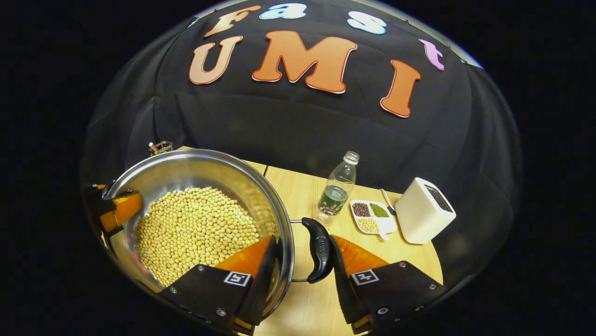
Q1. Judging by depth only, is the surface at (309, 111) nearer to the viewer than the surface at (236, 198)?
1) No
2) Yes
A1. 1)

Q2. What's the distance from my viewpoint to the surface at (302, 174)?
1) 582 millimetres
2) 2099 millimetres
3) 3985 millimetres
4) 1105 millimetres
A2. 1)

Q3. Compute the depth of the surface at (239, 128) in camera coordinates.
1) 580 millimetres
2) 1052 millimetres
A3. 1)

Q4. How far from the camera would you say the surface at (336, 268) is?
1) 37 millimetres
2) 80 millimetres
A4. 2)

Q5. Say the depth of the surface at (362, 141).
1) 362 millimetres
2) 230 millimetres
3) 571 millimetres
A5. 3)

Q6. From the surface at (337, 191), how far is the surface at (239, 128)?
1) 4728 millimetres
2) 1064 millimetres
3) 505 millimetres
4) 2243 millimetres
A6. 3)

